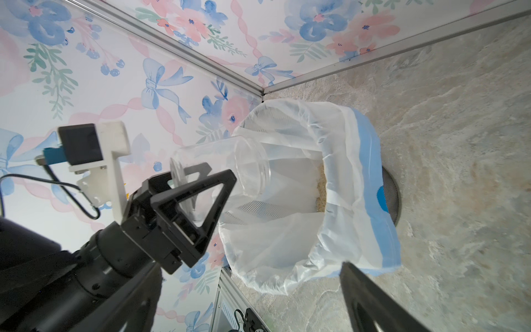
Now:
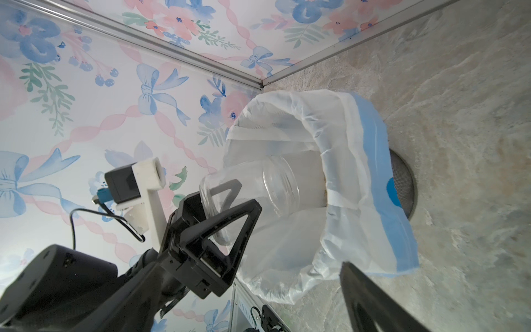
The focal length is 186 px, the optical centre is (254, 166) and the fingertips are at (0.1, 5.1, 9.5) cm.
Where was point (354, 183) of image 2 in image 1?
[350, 187]
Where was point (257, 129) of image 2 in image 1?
[261, 133]
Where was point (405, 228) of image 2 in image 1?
[391, 231]
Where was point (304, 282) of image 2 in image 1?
[300, 273]
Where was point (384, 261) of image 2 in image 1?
[372, 257]
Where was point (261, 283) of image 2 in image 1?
[256, 276]
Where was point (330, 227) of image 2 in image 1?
[328, 222]
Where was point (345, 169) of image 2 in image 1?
[343, 173]
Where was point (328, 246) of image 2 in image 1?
[324, 239]
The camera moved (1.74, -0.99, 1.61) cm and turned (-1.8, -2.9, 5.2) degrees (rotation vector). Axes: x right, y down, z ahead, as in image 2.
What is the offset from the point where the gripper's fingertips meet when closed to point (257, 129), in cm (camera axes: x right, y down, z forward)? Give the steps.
In image 1: (261, 133)
Lens distortion: small
Without the rotation = (261, 133) rotated by (1.8, 2.9, -5.2) degrees = (267, 126)
Parallax in x = 267 - 257 = 10 px
Pixels from centre = 267 - 254 = 13 px
Depth = (focal length · move right - pixels from centre · move ahead) / parallax = (186 · 1.74 - 13 · 1.61) / 10 = (323.64 - 20.93) / 10 = 302.71 / 10 = 30.3 cm
Right of the camera ≈ 0.6 cm
Down from the camera ≈ -5.5 cm
Offset = (right, down, depth) - fingertips = (0.6, -5.5, 30.3) - (0.1, 5.1, 9.5) = (0.5, -10.6, 20.8) cm
Between the fingers? no
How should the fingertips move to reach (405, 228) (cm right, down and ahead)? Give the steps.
In image 1: (391, 231)
Lens distortion: small, but non-square pixels can throw off triangulation
Depth by eye ≈ 16.5 cm
Right of the camera ≈ 13.5 cm
Down from the camera ≈ 5.2 cm
Offset = (right, down, depth) - fingertips = (13.5, 5.2, 16.5) - (0.1, 5.1, 9.5) = (13.4, 0.1, 7.0) cm
Between the fingers? no
